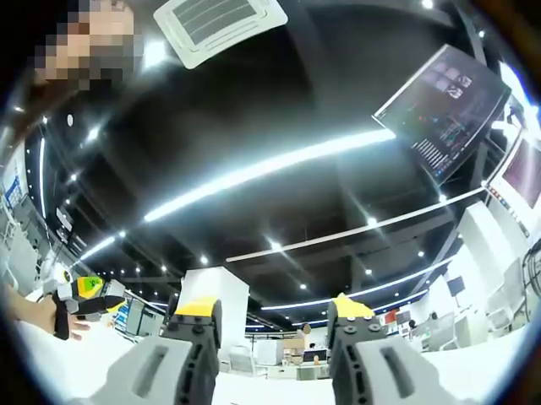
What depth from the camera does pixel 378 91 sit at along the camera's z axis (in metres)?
1.383

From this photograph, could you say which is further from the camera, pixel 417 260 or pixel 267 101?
pixel 417 260

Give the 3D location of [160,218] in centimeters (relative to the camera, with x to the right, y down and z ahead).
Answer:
(-207.7, 6.3, 284.5)

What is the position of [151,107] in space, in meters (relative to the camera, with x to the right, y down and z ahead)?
(-1.484, -1.323, 1.521)

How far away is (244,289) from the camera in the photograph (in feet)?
11.670

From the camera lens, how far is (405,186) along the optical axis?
2234mm

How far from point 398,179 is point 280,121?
1927 mm

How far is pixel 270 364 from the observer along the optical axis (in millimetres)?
1719

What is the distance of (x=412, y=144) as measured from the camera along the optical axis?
38.3cm

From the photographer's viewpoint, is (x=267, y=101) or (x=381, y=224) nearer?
(x=267, y=101)

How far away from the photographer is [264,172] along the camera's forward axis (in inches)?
69.86

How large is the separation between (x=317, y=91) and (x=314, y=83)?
0.309ft

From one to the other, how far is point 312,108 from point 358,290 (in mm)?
4929

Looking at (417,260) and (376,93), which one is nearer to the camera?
(376,93)

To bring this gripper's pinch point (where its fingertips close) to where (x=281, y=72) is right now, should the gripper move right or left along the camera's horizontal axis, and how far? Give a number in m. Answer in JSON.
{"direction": "right", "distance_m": 0.086}

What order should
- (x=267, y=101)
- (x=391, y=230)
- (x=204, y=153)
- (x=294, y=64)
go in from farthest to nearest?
(x=391, y=230)
(x=204, y=153)
(x=267, y=101)
(x=294, y=64)

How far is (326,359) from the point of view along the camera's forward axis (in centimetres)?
171.1

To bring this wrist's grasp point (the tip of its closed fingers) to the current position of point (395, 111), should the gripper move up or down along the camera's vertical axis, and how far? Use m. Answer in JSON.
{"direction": "up", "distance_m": 0.406}

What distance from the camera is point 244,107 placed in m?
1.670

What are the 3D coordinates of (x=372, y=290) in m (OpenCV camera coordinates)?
(2.699, 2.056, 3.961)

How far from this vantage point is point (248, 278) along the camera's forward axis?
156.82 inches

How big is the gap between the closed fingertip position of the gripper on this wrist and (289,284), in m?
4.395

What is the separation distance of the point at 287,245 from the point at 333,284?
2.307 m

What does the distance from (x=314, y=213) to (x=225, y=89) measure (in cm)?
213.1

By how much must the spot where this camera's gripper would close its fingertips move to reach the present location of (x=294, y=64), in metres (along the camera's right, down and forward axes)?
(0.212, -1.570, 1.181)

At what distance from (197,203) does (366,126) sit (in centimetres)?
262.1

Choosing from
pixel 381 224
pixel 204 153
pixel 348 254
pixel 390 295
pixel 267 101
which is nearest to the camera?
pixel 267 101
